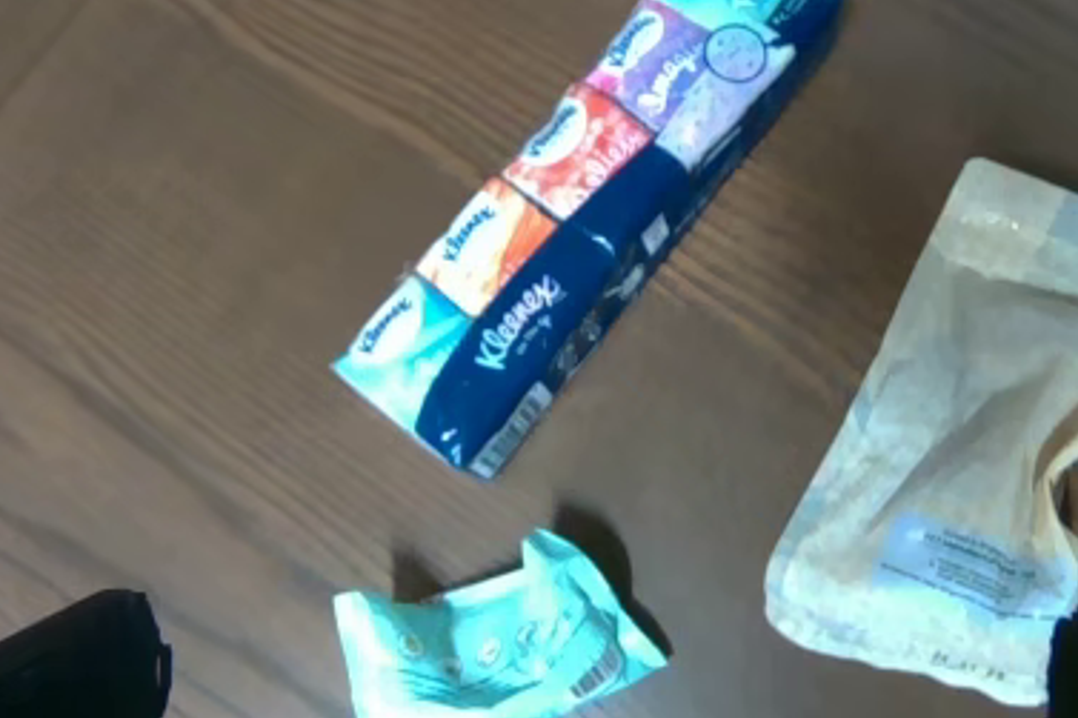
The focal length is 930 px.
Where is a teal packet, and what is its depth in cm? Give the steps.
Position in the image: (473, 662)
Edge pixels: (352, 692), (615, 597)
Span in pixels = sqrt((615 - 352)^2 + (692 - 597)^2) = 280 px
Real span: about 11.1 cm
Distance = focal length * real span / span in pixels = 930 * 11.1 / 280 = 36.9 cm
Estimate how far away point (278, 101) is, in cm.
48.3
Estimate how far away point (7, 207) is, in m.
0.484
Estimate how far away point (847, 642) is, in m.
0.374
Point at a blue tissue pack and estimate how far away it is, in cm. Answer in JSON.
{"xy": [461, 376], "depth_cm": 37.5}
